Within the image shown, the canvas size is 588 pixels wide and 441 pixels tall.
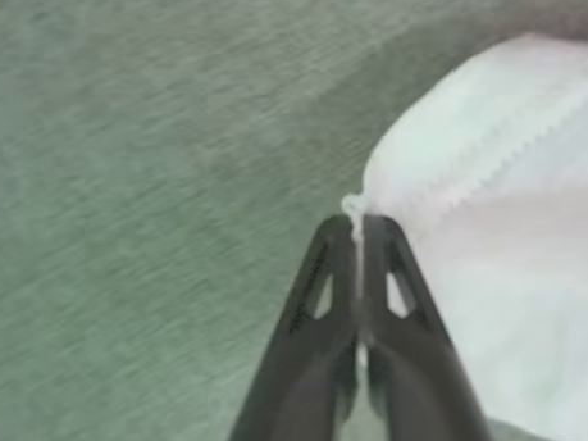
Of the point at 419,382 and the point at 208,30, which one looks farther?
the point at 208,30

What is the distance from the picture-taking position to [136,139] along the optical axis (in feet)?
0.366

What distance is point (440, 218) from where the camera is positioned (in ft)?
0.341

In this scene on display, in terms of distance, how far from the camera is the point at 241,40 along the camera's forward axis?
107 millimetres

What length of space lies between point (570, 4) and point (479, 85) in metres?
0.031

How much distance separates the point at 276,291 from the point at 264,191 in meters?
0.020

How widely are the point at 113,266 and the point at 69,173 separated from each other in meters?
0.019

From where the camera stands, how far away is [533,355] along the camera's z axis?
0.108 metres

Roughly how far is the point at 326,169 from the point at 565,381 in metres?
0.056

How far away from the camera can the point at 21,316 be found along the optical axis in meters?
0.122

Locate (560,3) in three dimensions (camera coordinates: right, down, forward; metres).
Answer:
(0.050, -0.041, 0.110)

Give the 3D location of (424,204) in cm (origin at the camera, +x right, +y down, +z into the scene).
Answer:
(2.2, -0.3, 10.4)

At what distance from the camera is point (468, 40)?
11.0 cm

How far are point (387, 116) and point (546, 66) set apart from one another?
0.098 ft

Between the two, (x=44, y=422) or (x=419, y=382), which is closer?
(x=419, y=382)

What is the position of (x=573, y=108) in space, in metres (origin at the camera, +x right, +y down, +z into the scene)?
(0.046, -0.018, 0.099)

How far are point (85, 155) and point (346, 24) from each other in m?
0.051

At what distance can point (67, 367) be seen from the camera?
0.415 ft

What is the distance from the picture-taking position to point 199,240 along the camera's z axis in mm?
120

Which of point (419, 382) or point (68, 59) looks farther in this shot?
point (68, 59)

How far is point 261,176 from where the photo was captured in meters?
0.116
